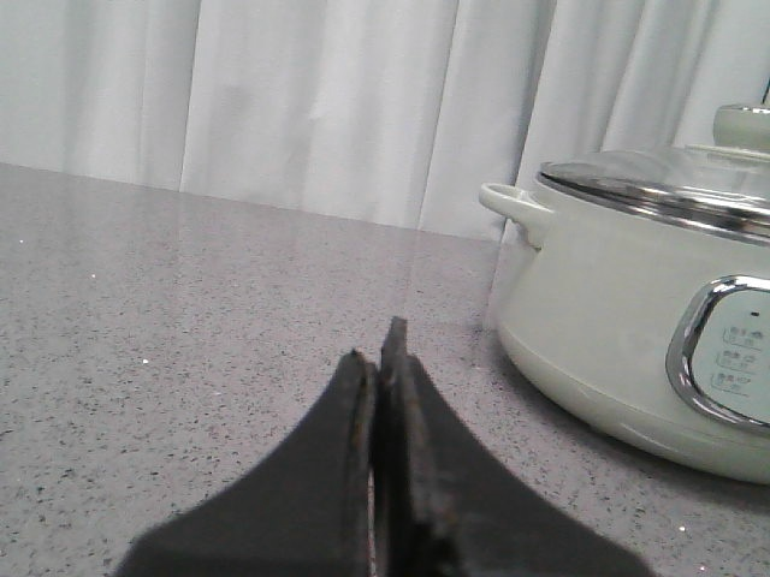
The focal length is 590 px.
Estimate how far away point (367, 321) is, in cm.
45.5
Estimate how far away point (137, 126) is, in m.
0.760
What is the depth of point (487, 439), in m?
0.319
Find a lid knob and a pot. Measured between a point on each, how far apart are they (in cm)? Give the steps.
Lid knob: pixel (741, 125), depth ≈ 35.0 cm
Pot: pixel (634, 319), depth ≈ 29.9 cm
Difference across the image ≈ 13.8 cm
Depth difference = 35.0 - 29.9 = 5.1 cm
Distance = √(difference across the image² + depth difference²) = √(13.8² + 5.1²) = 14.7 cm
